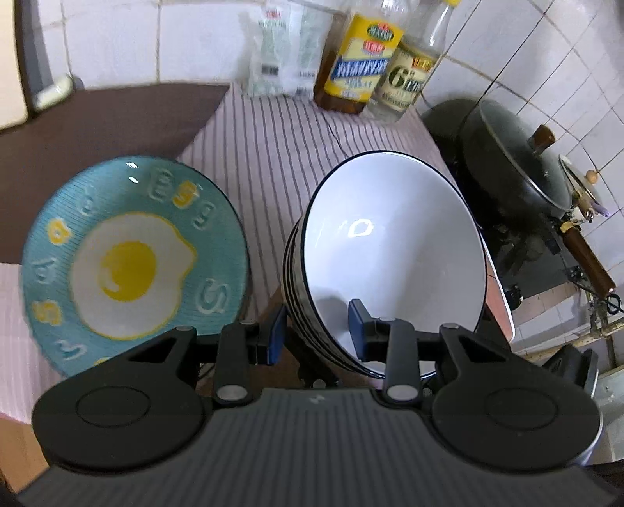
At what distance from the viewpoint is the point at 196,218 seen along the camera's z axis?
9.13 inches

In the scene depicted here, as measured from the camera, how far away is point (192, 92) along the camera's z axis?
35.3 cm

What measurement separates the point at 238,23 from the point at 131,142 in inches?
8.43

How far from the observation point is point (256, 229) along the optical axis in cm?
27.8

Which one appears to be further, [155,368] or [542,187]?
[542,187]

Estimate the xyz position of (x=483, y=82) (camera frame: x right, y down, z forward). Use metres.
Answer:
(0.343, -0.319, 0.458)

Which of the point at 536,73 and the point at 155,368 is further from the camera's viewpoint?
the point at 536,73

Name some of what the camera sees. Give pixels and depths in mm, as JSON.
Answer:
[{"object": "dark lidded wok", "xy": [515, 163], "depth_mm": 340}, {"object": "plastic packet", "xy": [281, 50], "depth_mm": 324}]

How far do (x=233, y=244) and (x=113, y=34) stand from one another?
0.361 meters

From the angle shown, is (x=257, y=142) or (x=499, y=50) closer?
(x=257, y=142)

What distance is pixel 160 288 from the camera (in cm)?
20.6

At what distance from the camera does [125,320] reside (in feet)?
0.607

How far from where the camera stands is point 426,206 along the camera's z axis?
0.571 ft

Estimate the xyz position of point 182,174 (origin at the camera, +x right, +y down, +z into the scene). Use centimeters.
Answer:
(-11.6, -5.6, 23.1)

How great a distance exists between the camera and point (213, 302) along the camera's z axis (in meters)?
0.206

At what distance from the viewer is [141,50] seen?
0.293m

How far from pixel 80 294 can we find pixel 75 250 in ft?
0.133

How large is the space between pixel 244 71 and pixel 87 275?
354mm
